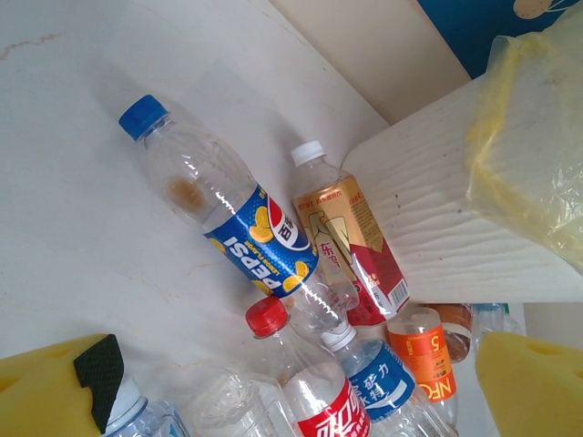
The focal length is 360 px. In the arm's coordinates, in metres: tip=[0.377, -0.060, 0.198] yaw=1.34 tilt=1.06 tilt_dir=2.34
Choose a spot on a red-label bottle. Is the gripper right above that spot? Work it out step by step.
Red-label bottle: pixel (323, 405)
Where the gripper would land: (94, 355)
Error right in the picture ≈ 0.144 m
Error up in the picture ≈ -0.034 m
Picture right, in the arm's axes = (cos(yaw), sin(yaw)) = (cos(1.34), sin(1.34)) = (0.229, 0.973)
Picture up, in the arm's axes = (-sin(yaw), cos(yaw)) = (-0.973, 0.229)
Move = error right × picture right + error up × picture up = 0.144 × (0.229, 0.973) + (-0.034) × (-0.973, 0.229) = (0.066, 0.132) m
New position = tip + move = (0.377, -0.060) + (0.066, 0.132) = (0.443, 0.072) m
Distance to move = √(0.066² + 0.132²) = 0.148 m
Lined up (within 0.02 m)? 0.148 ≥ 0.02, so no
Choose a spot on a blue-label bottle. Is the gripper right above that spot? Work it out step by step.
Blue-label bottle: pixel (378, 381)
Where the gripper would land: (94, 355)
Error right in the picture ≈ 0.215 m
Error up in the picture ≈ -0.021 m
Picture right, in the arm's axes = (cos(yaw), sin(yaw)) = (cos(1.34), sin(1.34)) = (0.229, 0.973)
Picture up, in the arm's axes = (-sin(yaw), cos(yaw)) = (-0.973, 0.229)
Move = error right × picture right + error up × picture up = 0.215 × (0.229, 0.973) + (-0.021) × (-0.973, 0.229) = (0.070, 0.204) m
New position = tip + move = (0.377, -0.060) + (0.070, 0.204) = (0.447, 0.144) m
Distance to move = √(0.070² + 0.204²) = 0.216 m
Lined up (within 0.02 m)? 0.216 ≥ 0.02, so no
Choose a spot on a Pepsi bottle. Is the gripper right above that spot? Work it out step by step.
Pepsi bottle: pixel (241, 223)
Where the gripper would land: (94, 355)
Error right in the picture ≈ 0.064 m
Error up in the picture ≈ 0.086 m
Picture right, in the arm's axes = (cos(yaw), sin(yaw)) = (cos(1.34), sin(1.34)) = (0.229, 0.973)
Picture up, in the arm's axes = (-sin(yaw), cos(yaw)) = (-0.973, 0.229)
Move = error right × picture right + error up × picture up = 0.064 × (0.229, 0.973) + 0.086 × (-0.973, 0.229) = (-0.069, 0.082) m
New position = tip + move = (0.377, -0.060) + (-0.069, 0.082) = (0.308, 0.022) m
Distance to move = √((-0.069)² + 0.082²) = 0.107 m
Lined up (within 0.02 m)? 0.107 ≥ 0.02, so no
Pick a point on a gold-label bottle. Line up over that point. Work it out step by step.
Gold-label bottle: pixel (351, 246)
Where the gripper would land: (94, 355)
Error right in the picture ≈ 0.180 m
Error up in the picture ≈ 0.092 m
Picture right, in the arm's axes = (cos(yaw), sin(yaw)) = (cos(1.34), sin(1.34)) = (0.229, 0.973)
Picture up, in the arm's axes = (-sin(yaw), cos(yaw)) = (-0.973, 0.229)
Move = error right × picture right + error up × picture up = 0.180 × (0.229, 0.973) + 0.092 × (-0.973, 0.229) = (-0.048, 0.196) m
New position = tip + move = (0.377, -0.060) + (-0.048, 0.196) = (0.329, 0.136) m
Distance to move = √((-0.048)² + 0.196²) = 0.202 m
Lined up before the move (within 0.02 m)? 0.202 ≥ 0.02, so no
